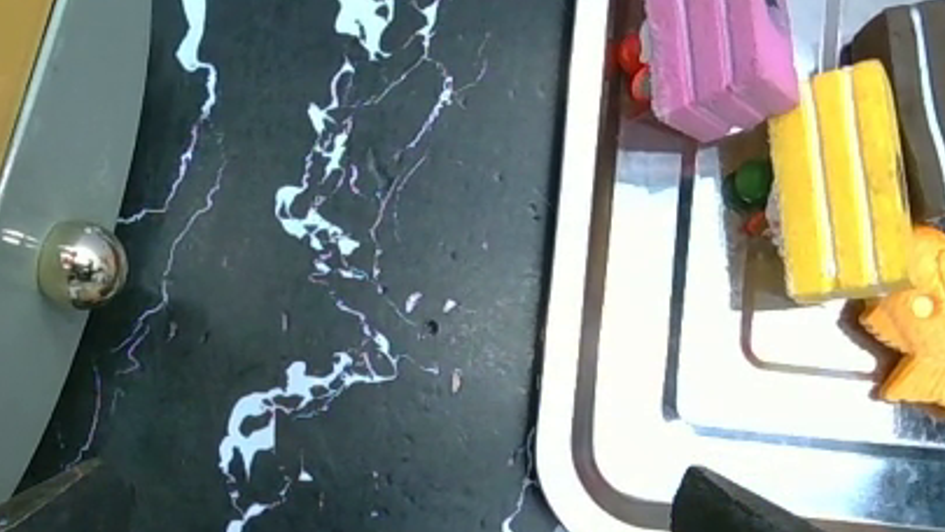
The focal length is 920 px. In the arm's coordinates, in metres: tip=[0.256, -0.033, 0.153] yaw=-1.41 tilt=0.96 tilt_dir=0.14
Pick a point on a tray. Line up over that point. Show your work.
Tray: at (682, 360)
Spot straight below the gripper: (393, 468)
Gap right in the picture ~ 0.092 m
Gap up in the picture ~ 0.035 m
Picture right, in the arm's axes = (cos(yaw), sin(yaw)) = (cos(-1.41), sin(-1.41)) = (0.160, -0.987)
Picture up, in the arm's axes = (-sin(yaw), cos(yaw)) = (0.987, 0.160)
Move = gap right * picture right + gap up * picture up = 0.092 * (0.160, -0.987) + 0.035 * (0.987, 0.160) = (0.049, -0.085) m
Target = tip + move = (0.256, -0.033) + (0.049, -0.085) = (0.305, -0.118) m
Distance to move = sqrt(0.049**2 + (-0.085)**2) = 0.098 m
Lined up before the move (within 0.02 m)? 0.098 >= 0.02, so no
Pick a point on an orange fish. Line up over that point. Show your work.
Orange fish: at (934, 320)
Spot straight below the gripper: (393, 468)
Gap right in the picture ~ 0.164 m
Gap up in the picture ~ 0.045 m
Picture right, in the arm's axes = (cos(yaw), sin(yaw)) = (cos(-1.41), sin(-1.41)) = (0.160, -0.987)
Picture up, in the arm's axes = (-sin(yaw), cos(yaw)) = (0.987, 0.160)
Move = gap right * picture right + gap up * picture up = 0.164 * (0.160, -0.987) + 0.045 * (0.987, 0.160) = (0.071, -0.155) m
Target = tip + move = (0.256, -0.033) + (0.071, -0.155) = (0.327, -0.188) m
Distance to move = sqrt(0.071**2 + (-0.155)**2) = 0.170 m
Lined up before the move (within 0.02 m)? 0.170 >= 0.02, so no
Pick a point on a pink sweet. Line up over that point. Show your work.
Pink sweet: at (717, 40)
Spot straight below the gripper: (393, 468)
Gap right in the picture ~ 0.090 m
Gap up in the picture ~ 0.121 m
Picture right, in the arm's axes = (cos(yaw), sin(yaw)) = (cos(-1.41), sin(-1.41)) = (0.160, -0.987)
Picture up, in the arm's axes = (-sin(yaw), cos(yaw)) = (0.987, 0.160)
Move = gap right * picture right + gap up * picture up = 0.090 * (0.160, -0.987) + 0.121 * (0.987, 0.160) = (0.134, -0.069) m
Target = tip + move = (0.256, -0.033) + (0.134, -0.069) = (0.390, -0.102) m
Distance to move = sqrt(0.134**2 + (-0.069)**2) = 0.151 m
Lined up before the move (within 0.02 m)? 0.151 >= 0.02, so no
